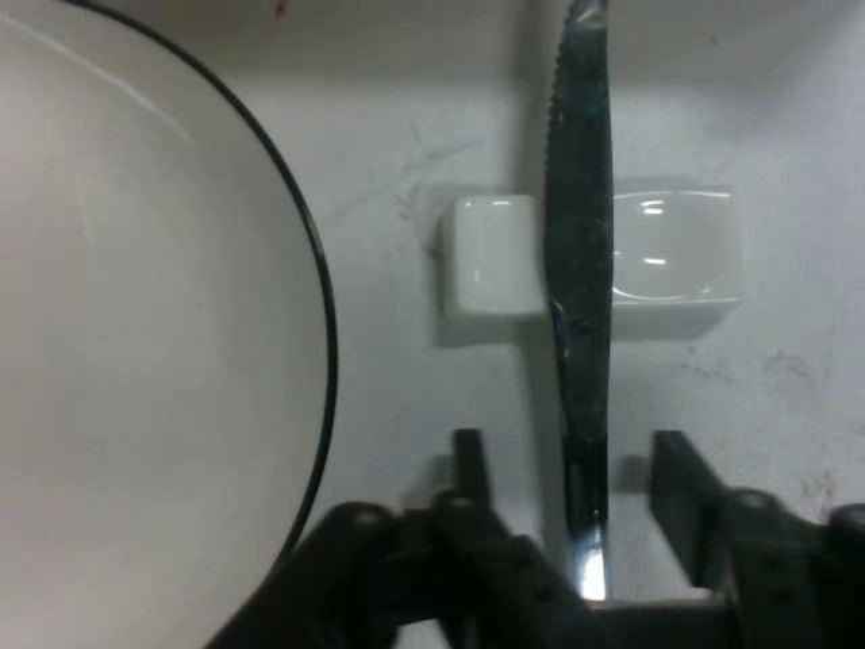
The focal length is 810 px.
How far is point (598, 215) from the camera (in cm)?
19.7
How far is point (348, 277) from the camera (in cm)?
21.1
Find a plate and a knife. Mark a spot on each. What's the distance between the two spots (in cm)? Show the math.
Plate: at (135, 338), depth: about 20.5 cm
Knife: at (580, 272), depth: about 19.6 cm
Difference in the image plane: about 11.1 cm
Depth difference = 20.5 - 19.6 = 0.9 cm
Distance = sqrt(difference in the image plane^2 + depth difference^2) = sqrt(11.1^2 + 0.9^2) = 11.1 cm
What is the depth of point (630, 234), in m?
0.20
